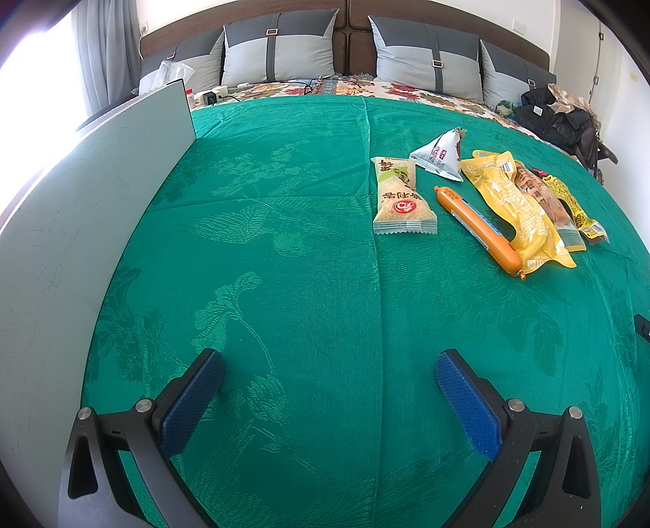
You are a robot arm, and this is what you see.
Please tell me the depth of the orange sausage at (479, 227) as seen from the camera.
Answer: 0.148 metres
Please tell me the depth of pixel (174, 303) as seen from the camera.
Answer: 0.128 metres
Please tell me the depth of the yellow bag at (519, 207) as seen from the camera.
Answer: 0.153 metres
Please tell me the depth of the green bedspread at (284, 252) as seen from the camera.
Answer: 0.150 metres
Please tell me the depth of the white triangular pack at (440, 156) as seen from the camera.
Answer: 0.195 metres
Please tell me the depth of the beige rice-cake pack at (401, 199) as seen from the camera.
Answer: 0.155 metres
